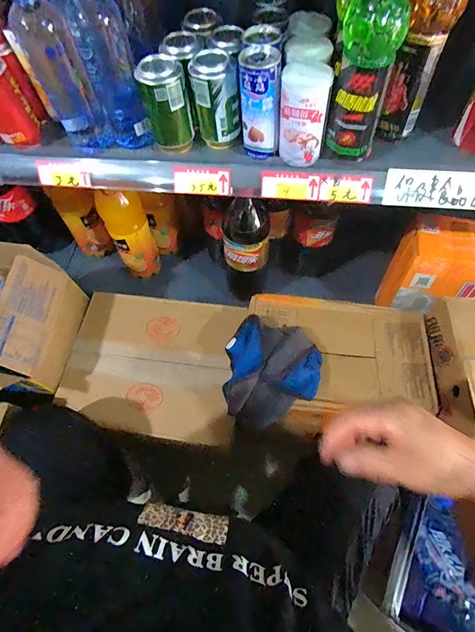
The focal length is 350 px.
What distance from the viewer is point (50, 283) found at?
2.309ft

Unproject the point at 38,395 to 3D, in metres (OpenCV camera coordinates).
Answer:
(-0.385, 0.154, 0.704)

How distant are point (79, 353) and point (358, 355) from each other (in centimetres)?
57.4

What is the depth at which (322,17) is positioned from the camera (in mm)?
498

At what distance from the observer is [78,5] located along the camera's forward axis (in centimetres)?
41.9

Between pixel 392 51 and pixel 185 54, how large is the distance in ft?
0.923

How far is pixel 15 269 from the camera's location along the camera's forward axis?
648 millimetres

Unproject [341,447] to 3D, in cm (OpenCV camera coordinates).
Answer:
(8.2, 10.3, 27.3)

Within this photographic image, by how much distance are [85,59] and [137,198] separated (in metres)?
0.321

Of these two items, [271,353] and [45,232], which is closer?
[271,353]

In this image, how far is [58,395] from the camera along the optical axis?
2.384ft

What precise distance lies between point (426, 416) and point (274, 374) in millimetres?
350

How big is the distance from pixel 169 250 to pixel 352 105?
2.099 ft

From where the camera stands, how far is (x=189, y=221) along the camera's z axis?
3.161ft

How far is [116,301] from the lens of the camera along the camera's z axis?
31.78 inches

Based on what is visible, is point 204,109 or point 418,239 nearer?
point 204,109

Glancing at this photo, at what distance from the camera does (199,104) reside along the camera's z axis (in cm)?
50.4

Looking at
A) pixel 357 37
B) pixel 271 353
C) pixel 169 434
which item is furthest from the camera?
pixel 169 434

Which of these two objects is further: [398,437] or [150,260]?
[150,260]

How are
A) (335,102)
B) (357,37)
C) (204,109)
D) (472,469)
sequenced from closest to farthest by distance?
(472,469), (357,37), (335,102), (204,109)

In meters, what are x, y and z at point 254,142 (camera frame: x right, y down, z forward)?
(0.026, -0.251, 0.506)

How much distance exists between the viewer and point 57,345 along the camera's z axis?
0.712 meters

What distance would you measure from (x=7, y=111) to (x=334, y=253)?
722 millimetres
